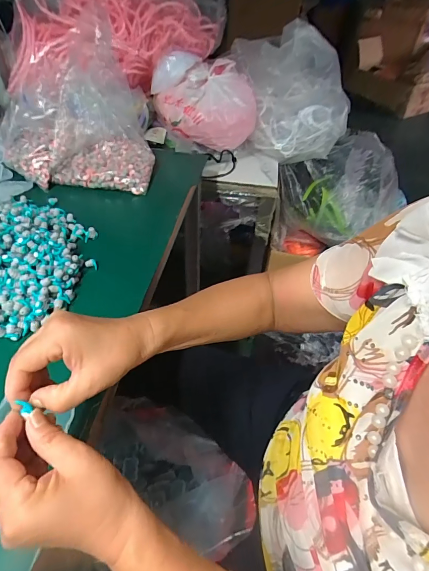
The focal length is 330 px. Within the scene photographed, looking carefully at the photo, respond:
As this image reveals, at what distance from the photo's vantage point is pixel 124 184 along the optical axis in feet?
2.088

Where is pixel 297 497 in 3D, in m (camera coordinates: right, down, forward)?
(0.083, 0.212, 0.334)

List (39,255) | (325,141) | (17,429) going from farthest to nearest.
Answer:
1. (325,141)
2. (39,255)
3. (17,429)

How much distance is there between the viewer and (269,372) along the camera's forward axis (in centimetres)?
58.7

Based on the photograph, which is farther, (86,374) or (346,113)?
(346,113)

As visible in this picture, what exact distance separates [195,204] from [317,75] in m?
0.456

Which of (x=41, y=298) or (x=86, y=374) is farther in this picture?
(x=41, y=298)

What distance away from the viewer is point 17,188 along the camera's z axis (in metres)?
0.610

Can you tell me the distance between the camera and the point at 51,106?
0.704 m

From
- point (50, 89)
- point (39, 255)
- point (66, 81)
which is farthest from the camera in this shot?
point (50, 89)

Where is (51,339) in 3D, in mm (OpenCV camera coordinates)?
(-123, 41, 254)

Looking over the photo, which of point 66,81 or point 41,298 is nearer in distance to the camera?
point 41,298

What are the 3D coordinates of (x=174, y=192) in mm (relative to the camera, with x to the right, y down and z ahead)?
(-81, -189, 680)

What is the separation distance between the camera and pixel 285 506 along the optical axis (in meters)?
0.349

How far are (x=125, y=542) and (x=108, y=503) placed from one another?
2.7cm

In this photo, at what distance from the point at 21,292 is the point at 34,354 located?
0.719 feet

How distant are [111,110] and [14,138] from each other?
204 mm

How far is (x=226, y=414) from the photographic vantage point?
59.0 cm

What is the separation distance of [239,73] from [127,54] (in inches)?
10.74

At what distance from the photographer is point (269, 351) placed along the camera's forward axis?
1.936 feet

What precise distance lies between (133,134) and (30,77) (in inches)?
8.38

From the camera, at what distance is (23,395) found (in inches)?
10.16

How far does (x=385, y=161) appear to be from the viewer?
3.087ft
